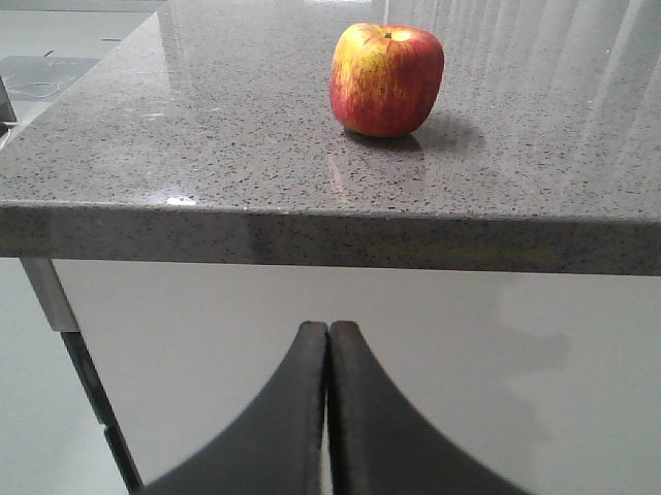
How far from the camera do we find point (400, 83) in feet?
0.989

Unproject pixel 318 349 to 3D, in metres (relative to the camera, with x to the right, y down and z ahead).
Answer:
(-0.002, 0.023, 0.101)

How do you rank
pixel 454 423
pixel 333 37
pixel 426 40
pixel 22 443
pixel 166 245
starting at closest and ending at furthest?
pixel 166 245 → pixel 426 40 → pixel 454 423 → pixel 333 37 → pixel 22 443

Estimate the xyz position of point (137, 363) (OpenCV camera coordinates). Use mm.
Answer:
(-135, 93, 360)

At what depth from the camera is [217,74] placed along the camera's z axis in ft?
1.422

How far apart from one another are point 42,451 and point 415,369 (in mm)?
1030

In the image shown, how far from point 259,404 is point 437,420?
0.332 meters

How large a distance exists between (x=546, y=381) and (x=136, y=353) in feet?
0.923

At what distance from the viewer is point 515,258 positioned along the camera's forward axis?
285 mm

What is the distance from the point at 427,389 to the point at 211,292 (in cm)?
16.8

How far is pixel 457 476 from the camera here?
0.062m

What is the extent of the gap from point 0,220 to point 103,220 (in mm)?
57

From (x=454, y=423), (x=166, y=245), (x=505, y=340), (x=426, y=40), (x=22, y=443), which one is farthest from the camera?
(x=22, y=443)

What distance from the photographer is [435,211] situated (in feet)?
0.892

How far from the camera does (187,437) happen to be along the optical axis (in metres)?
0.416

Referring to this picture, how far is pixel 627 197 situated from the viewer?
0.288 meters

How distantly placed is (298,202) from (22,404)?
3.719ft

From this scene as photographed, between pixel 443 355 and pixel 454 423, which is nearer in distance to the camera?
pixel 443 355

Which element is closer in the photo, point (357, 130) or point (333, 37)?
point (357, 130)

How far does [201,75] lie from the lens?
0.431m

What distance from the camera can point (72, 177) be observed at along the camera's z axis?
0.293 m

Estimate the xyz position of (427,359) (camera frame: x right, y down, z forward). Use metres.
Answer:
(0.065, 0.086, 0.343)
